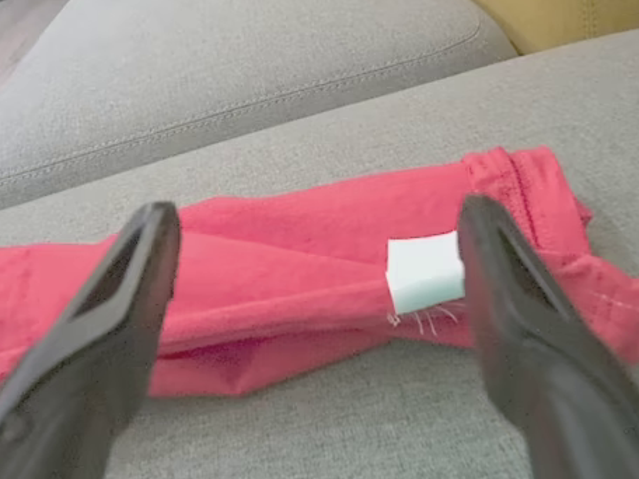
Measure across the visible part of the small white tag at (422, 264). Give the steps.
Actual size: about 2.1 cm
Opposite edges: (418, 238), (430, 305)
Apparent size = sqrt((430 - 418)^2 + (305 - 238)^2) = 68 px
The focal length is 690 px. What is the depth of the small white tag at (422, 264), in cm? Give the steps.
Depth = focal length * actual size / apparent size = 690 * 2.1 / 68 = 21.3 cm
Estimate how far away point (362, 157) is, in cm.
36.5
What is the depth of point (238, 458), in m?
0.212
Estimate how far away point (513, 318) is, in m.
0.081
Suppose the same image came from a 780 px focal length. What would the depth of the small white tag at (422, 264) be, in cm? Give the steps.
Depth = focal length * actual size / apparent size = 780 * 2.1 / 68 = 24.1 cm
